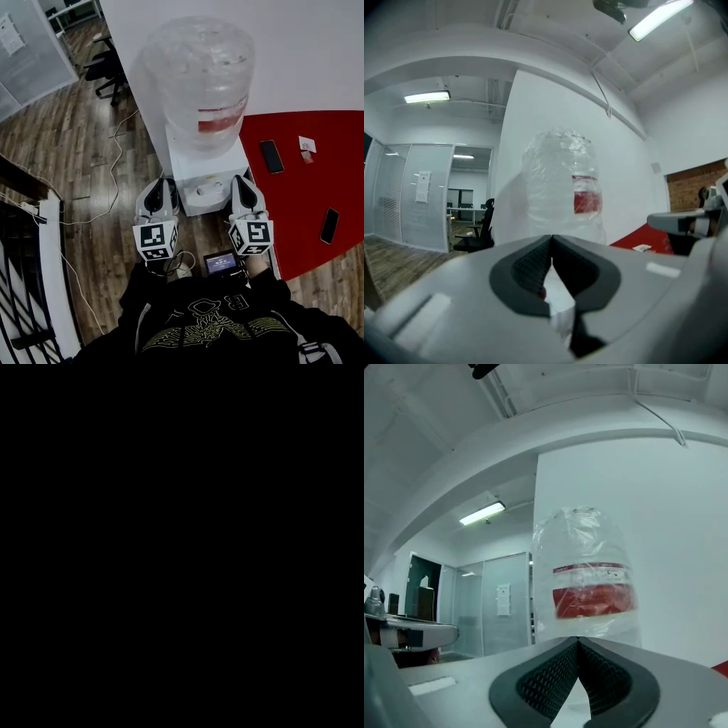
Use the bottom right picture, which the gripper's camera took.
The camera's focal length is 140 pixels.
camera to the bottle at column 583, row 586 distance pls 8.9 inches
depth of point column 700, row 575 12.3 inches
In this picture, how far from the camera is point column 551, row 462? 34.2 inches
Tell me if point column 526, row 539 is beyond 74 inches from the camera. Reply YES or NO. YES
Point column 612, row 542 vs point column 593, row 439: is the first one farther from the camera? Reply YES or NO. NO
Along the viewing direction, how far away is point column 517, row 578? 114.8 inches
